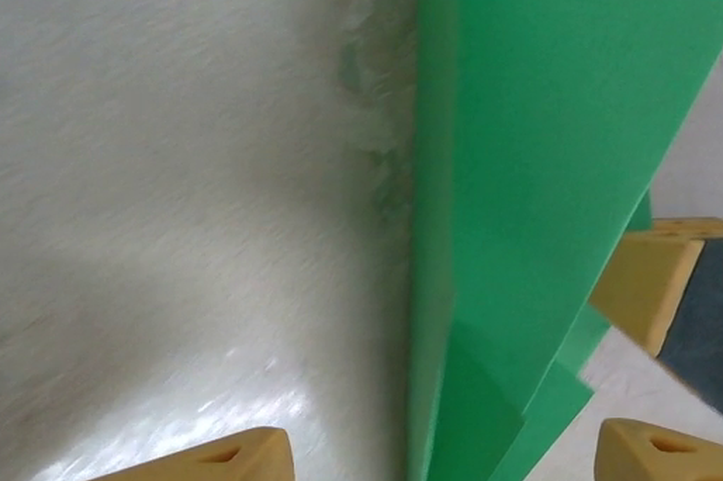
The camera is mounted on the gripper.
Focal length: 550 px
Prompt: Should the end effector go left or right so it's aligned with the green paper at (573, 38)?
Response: right

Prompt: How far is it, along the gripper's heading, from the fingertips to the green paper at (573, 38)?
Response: about 5.3 cm

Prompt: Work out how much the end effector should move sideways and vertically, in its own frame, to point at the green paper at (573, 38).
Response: right 2.8 cm, up 6.1 cm

